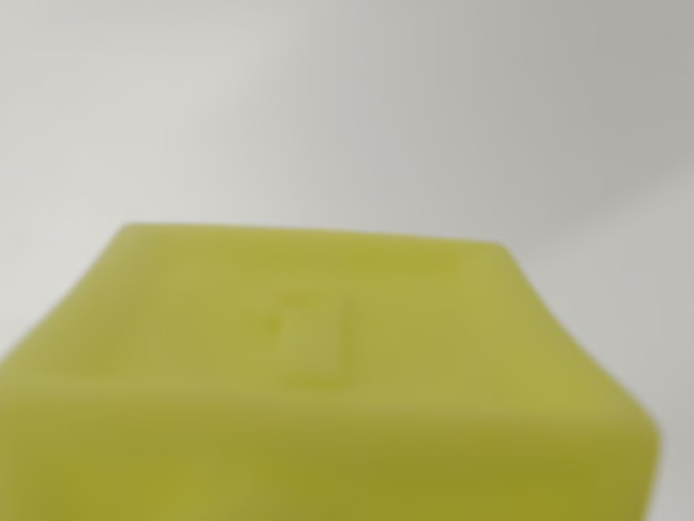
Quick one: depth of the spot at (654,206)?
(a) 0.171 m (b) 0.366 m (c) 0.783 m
b
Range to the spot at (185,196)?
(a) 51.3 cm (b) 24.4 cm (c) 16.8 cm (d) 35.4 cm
d
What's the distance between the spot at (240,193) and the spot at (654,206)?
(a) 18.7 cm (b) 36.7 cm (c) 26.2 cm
a
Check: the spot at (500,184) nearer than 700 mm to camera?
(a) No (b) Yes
b
